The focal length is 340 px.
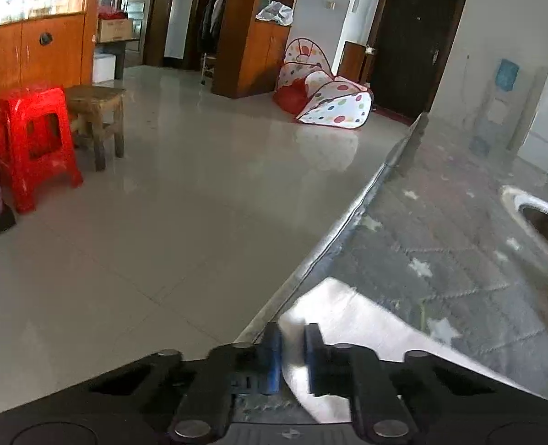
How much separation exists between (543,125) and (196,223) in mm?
3858

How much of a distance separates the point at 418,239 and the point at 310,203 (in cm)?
147.0

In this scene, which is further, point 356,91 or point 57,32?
point 356,91

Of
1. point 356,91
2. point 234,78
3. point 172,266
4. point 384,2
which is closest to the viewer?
point 172,266

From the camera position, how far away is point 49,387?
0.69 metres

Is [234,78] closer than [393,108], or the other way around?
[234,78]

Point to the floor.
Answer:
(129, 201)

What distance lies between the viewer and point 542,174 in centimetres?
77.2

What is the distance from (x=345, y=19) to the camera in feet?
10.27

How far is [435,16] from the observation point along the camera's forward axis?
338.9 cm

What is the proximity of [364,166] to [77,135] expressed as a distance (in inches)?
72.55

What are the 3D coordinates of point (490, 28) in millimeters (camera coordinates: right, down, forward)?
(2585, -2470, 3055)

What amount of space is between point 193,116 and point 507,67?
3.66 metres

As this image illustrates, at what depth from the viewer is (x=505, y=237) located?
13.33 inches

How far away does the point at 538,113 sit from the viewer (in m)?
2.85

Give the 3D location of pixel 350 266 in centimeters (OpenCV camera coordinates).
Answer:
(5.5, 3.1, 23.7)

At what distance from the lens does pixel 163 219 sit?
1.41 meters

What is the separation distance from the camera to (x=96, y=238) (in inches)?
47.93
